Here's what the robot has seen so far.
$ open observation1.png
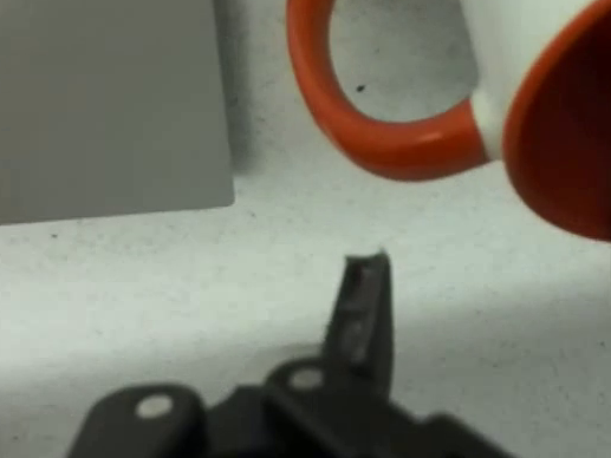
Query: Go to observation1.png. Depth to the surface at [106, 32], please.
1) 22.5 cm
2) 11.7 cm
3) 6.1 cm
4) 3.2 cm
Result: 1
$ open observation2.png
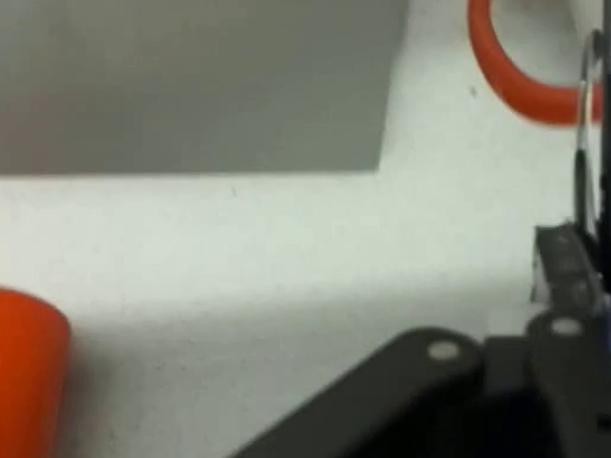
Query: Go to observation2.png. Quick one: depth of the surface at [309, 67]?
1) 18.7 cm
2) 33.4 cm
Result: 2
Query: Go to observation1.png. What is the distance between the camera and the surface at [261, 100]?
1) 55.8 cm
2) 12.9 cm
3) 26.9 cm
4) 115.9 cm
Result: 3
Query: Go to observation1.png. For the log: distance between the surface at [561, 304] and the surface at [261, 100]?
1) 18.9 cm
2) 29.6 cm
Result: 1
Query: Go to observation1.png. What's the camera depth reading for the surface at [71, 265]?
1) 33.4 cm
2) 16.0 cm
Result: 1
